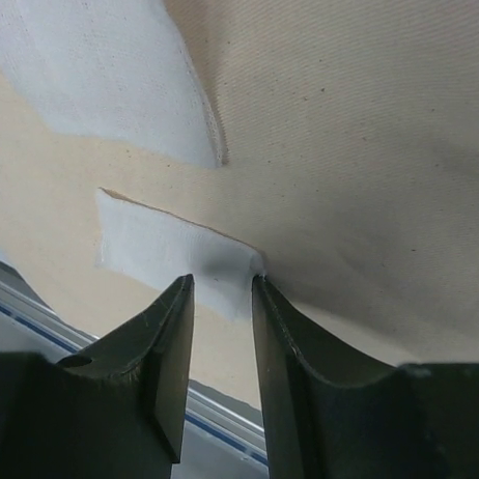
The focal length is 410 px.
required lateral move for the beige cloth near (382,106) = right
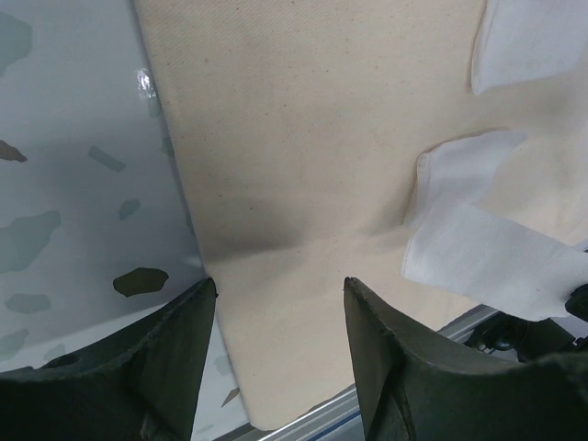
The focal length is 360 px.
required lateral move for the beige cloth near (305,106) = right
